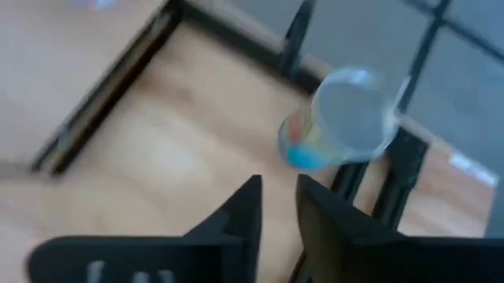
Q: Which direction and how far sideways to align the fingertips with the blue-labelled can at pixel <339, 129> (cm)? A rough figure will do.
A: right: 5 cm
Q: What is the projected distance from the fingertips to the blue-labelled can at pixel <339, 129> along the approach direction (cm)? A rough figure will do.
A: 9 cm
